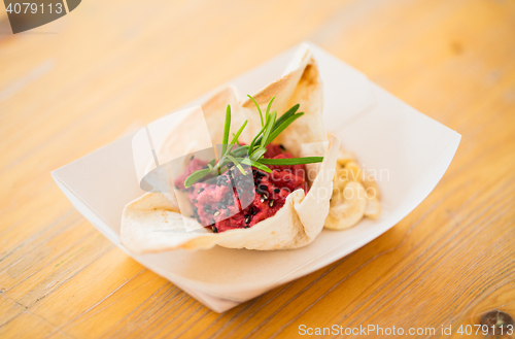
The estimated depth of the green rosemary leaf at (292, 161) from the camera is 7 inches.
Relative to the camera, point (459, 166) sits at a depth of 9 inches.
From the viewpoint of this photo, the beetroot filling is 7 inches away.
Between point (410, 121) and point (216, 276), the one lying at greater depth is point (410, 121).
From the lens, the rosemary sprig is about 8 inches away.
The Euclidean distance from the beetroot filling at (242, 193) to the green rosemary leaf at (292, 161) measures 1 inch.
